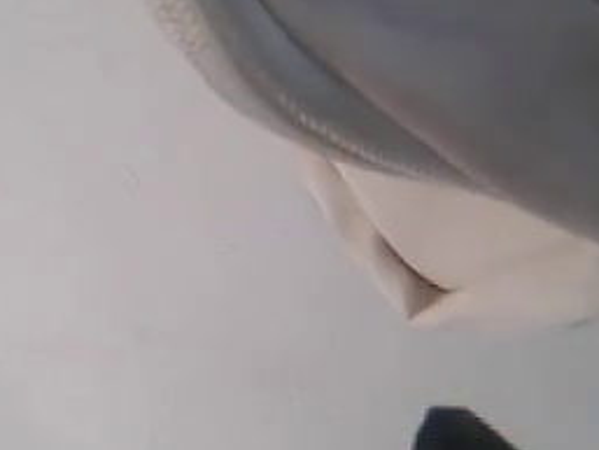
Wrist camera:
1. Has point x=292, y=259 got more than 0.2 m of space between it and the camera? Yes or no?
yes
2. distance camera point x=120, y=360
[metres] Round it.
around 0.30 m
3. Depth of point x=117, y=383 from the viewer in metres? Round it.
around 0.30 m
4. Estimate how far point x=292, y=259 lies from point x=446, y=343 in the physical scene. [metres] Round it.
around 0.04 m
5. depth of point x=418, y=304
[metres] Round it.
around 0.27 m
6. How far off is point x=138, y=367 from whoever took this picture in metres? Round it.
around 0.30 m
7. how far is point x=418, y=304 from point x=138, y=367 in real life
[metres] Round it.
around 0.07 m
